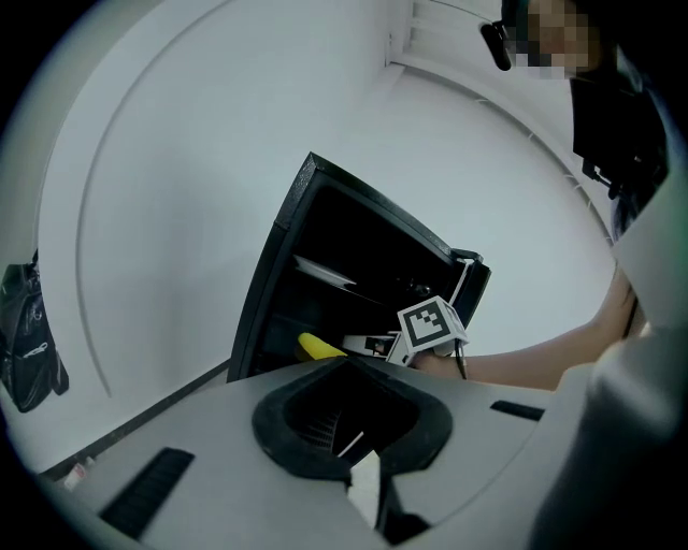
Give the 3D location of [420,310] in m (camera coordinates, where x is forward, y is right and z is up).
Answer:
(0.215, 0.108, -0.051)

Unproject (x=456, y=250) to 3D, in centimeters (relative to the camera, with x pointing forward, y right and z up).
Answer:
(31.4, 24.5, 5.3)

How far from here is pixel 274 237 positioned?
0.200 m

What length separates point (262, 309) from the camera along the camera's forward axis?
0.216 m

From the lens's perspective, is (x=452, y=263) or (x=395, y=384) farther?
(x=452, y=263)

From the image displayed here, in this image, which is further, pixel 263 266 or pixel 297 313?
pixel 297 313

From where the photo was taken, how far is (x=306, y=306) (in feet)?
1.819

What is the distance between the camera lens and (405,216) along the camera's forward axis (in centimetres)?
25.3

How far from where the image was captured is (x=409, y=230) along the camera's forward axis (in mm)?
261

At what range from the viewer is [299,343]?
1.347ft

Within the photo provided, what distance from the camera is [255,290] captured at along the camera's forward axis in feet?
0.680

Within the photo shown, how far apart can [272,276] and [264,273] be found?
0.036 ft

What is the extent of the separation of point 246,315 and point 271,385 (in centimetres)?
18.0

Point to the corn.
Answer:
(319, 346)

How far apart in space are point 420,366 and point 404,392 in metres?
0.169

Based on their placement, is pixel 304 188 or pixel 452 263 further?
pixel 452 263

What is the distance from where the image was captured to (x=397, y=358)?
215 mm

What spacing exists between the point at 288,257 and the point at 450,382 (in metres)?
0.215
